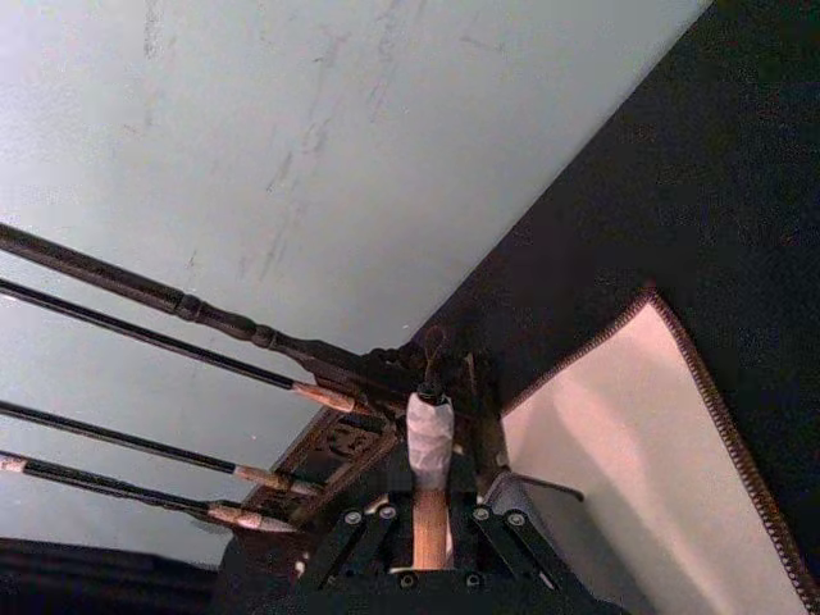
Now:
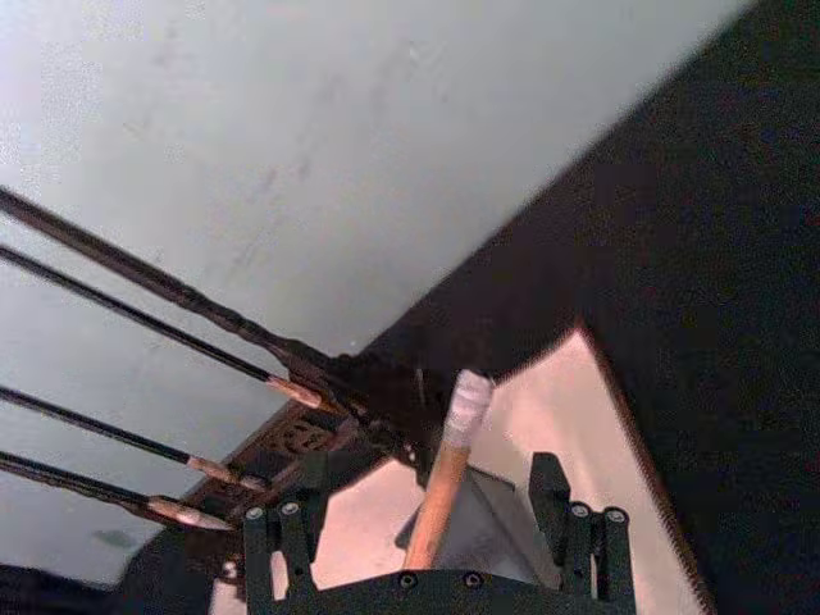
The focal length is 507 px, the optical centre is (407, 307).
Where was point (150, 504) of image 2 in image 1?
[210, 511]
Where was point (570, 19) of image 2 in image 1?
out of view
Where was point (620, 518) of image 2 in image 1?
on the gripper
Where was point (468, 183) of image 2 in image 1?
[506, 136]
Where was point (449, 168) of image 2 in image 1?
[481, 121]
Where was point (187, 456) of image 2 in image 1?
[233, 466]
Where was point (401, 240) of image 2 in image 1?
[439, 211]
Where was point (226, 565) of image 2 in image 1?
[296, 564]
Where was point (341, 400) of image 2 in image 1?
[374, 403]
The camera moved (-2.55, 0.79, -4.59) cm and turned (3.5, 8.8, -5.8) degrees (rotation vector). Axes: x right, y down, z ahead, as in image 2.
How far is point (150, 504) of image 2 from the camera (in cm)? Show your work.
In image 1: (210, 511)
Lens distortion: small
Corrected for the turn = (210, 511) rotated by (-3.5, -8.8, 5.8) degrees = (83, 539)
Disparity in x = 83 - 150 = -67 px
Pixels from centre = 83 - 407 = -324 px
Depth = (focal length * move right - pixels from centre * move ahead) / disparity = (507 * (-2.55) - (-324) * (-4.59)) / (-67) = (-1292.85 - 1487.16) / (-67) = -2780.01 / (-67) = 41.5 cm
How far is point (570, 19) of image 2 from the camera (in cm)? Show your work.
In image 1: out of view, so can't triangulate
Estimated depth: about 34.2 cm
